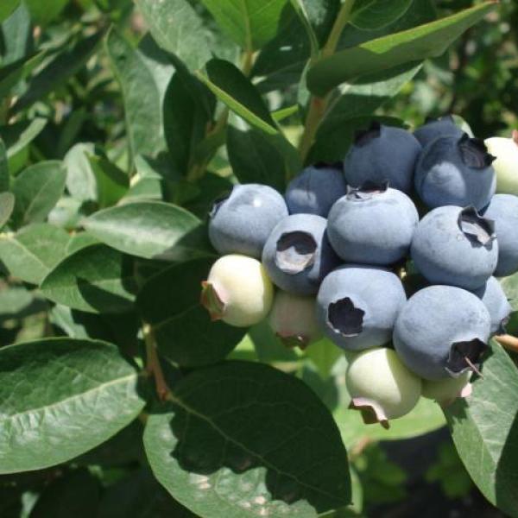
Please report the distance between the lens and the unripe white blueberry at pixel 382,386. [millimeters] -> 192 mm.
The blueberry at pixel 441,331: less than 100 mm from camera? Reply YES or NO. -> NO.
How much distance lies between the unripe white blueberry at pixel 382,386 and the blueberry at pixel 441,331, point to point, in millimeters? -> 14 mm.
From where this photo was taken, how far away is the spot at pixel 180,162, in millimeters? -> 263 mm.
What is the distance between the camera and the spot at pixel 299,420, in millimeters? -> 220 mm.
Which has the larger depth value, the spot at pixel 106,375 or the spot at pixel 370,247? -> The spot at pixel 106,375.
